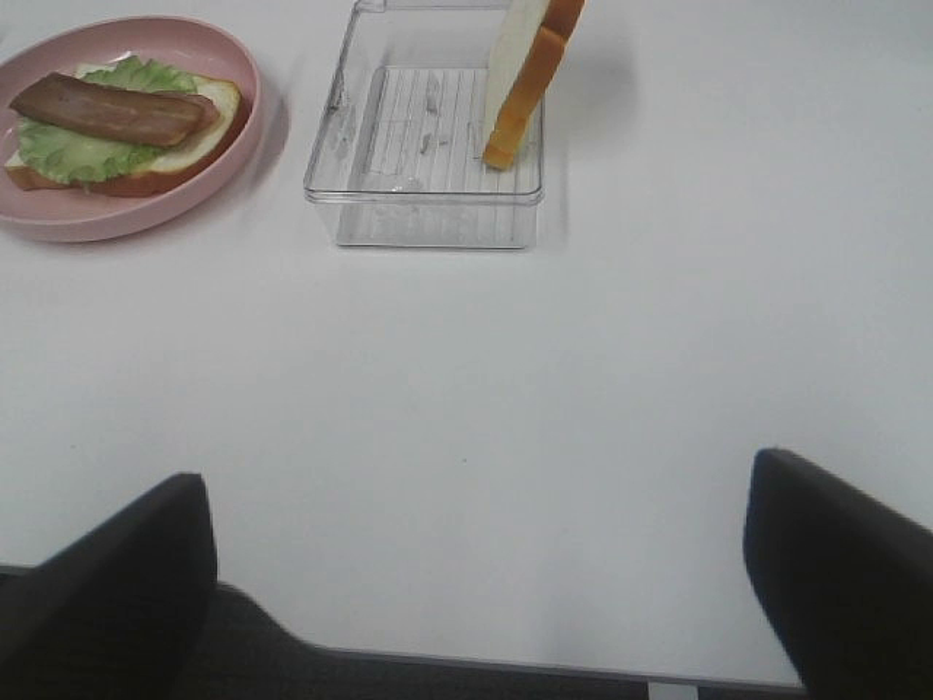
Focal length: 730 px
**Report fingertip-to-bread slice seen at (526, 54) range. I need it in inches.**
12.7

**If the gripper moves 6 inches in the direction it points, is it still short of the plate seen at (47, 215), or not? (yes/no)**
Yes.

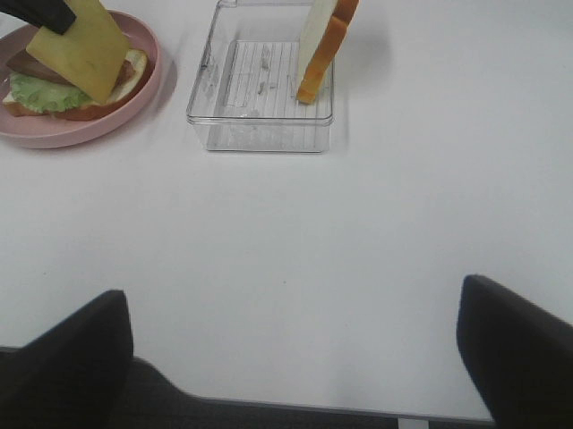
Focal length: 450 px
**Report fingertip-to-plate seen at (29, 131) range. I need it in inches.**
16.9

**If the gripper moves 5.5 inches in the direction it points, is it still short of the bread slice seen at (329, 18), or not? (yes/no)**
Yes.

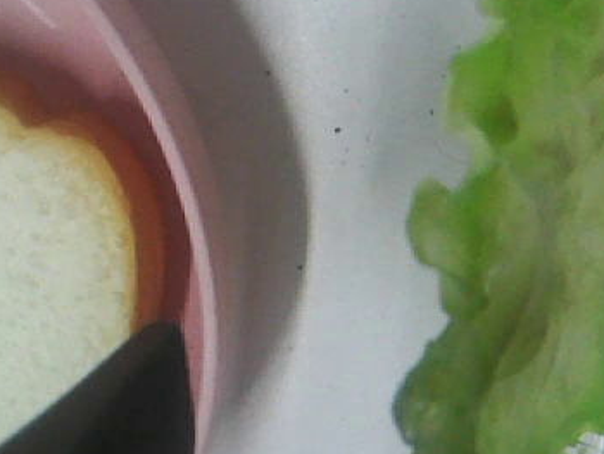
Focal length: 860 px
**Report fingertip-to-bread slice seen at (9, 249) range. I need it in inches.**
3.8

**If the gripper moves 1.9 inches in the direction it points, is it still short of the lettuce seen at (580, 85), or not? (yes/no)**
No.

